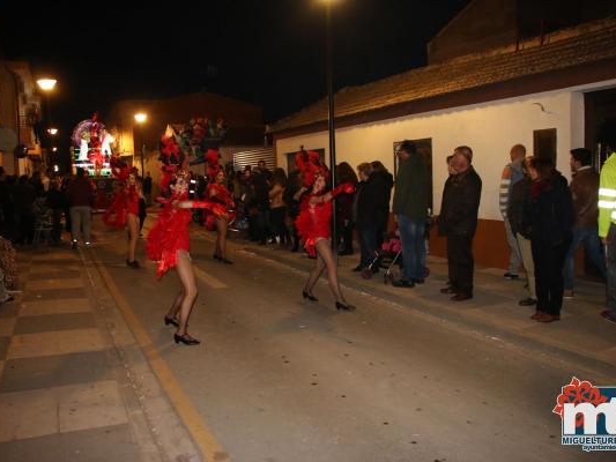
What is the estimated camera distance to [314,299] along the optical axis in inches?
362

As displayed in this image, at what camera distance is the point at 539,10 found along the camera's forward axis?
19826 mm

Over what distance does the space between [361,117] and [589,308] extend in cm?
874

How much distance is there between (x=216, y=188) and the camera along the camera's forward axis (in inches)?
433

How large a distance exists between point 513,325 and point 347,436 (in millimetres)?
3495

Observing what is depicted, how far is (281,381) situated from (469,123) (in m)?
7.92

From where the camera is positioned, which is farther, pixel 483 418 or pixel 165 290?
pixel 165 290

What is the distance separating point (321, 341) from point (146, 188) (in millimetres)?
27185

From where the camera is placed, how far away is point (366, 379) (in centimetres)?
582

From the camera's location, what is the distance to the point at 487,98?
11.5 m

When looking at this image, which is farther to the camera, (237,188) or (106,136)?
(106,136)

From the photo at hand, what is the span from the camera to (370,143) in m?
15.5

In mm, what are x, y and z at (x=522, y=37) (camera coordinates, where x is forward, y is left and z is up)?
(19769, -6569, 5919)

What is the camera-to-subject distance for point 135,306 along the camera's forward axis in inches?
358

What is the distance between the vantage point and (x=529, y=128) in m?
10.8

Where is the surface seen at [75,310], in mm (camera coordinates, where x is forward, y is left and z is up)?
(8792, 3201, -1091)

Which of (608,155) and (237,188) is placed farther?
(237,188)

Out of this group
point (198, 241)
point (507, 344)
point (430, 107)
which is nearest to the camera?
point (507, 344)

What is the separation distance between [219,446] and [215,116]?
55.2 m

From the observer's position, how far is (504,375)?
233 inches

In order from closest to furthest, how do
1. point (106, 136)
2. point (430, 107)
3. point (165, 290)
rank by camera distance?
point (165, 290), point (430, 107), point (106, 136)

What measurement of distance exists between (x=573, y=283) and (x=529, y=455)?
16.3ft

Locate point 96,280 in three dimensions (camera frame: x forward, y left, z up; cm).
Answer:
(1139, 377, -88)
